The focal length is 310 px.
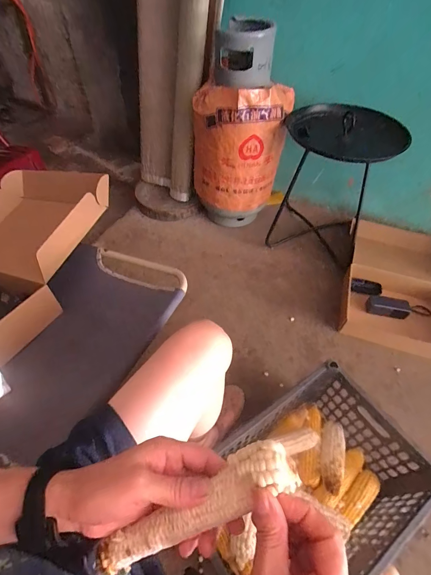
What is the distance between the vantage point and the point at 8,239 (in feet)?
3.344

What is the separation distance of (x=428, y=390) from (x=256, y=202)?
2.853 ft

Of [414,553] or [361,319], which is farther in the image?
[361,319]

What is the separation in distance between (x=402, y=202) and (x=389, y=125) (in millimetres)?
431

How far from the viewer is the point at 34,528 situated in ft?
0.844

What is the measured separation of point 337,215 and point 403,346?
68.2 cm

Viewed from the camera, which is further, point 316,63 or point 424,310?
point 316,63

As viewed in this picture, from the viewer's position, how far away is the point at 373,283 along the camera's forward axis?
3.854ft

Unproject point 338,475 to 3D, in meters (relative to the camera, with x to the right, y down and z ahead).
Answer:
(0.270, 0.414, 0.687)

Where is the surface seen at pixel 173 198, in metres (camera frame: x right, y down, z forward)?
(-0.187, -0.393, 1.381)

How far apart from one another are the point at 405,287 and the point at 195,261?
788 mm

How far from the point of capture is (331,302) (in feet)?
3.627

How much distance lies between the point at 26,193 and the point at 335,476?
1.109 meters

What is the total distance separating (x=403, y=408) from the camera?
0.927 meters

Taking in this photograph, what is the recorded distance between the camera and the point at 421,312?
3.595 ft

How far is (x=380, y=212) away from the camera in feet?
4.599

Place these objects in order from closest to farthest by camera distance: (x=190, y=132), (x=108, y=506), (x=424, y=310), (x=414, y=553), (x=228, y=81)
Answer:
1. (x=108, y=506)
2. (x=414, y=553)
3. (x=228, y=81)
4. (x=424, y=310)
5. (x=190, y=132)

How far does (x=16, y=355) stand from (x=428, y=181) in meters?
1.499

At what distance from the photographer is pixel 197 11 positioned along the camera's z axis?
1117mm

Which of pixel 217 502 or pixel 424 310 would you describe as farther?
pixel 424 310

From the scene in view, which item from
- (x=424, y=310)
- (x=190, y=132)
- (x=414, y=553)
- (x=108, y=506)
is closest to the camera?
(x=108, y=506)

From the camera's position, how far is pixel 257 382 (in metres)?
0.954

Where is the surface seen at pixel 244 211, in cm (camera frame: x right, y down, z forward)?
(11.6, -30.7, 126.1)
